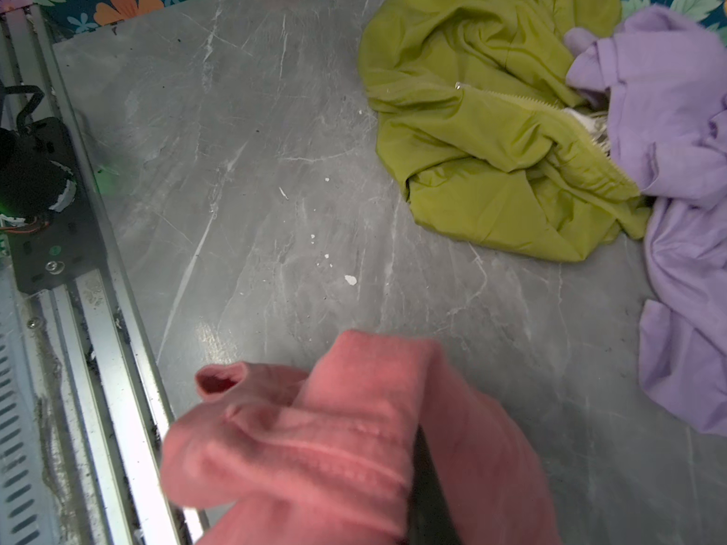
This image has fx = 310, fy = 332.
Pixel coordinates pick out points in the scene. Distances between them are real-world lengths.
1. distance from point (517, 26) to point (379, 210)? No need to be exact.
Around 268 millimeters
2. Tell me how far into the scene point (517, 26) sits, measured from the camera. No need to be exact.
Around 353 millimeters
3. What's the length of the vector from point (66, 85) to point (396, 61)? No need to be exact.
Around 419 millimeters
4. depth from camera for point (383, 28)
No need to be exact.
Around 379 millimeters
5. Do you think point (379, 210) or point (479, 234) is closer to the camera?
Point (479, 234)
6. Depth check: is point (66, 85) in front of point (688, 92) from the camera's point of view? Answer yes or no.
No
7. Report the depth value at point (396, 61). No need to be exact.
Around 375 millimeters
